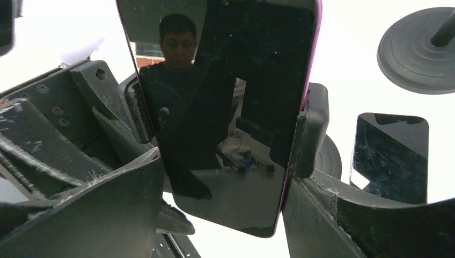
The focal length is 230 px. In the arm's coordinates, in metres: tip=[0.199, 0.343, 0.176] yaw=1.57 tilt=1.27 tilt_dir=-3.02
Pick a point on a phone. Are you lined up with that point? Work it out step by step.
Phone: at (221, 56)
Going straight down, the gripper lands at: (221, 156)
Error right in the image ≈ 0.030 m
Error up in the image ≈ 0.013 m
Image right, in the arm's axes = (cos(yaw), sin(yaw)) = (cos(1.57), sin(1.57)) = (0.001, 1.000)
Image up, in the arm's axes = (-sin(yaw), cos(yaw)) = (-1.000, 0.001)
Move = error right × image right + error up × image up = 0.030 × (0.001, 1.000) + 0.013 × (-1.000, 0.001) = (-0.013, 0.030) m
Goal = tip + move = (0.199, 0.343) + (-0.013, 0.030) = (0.186, 0.373) m
Distance to move = √((-0.013)² + 0.030²) = 0.033 m
Lined up (within 0.02 m)? 0.033 ≥ 0.02, so no
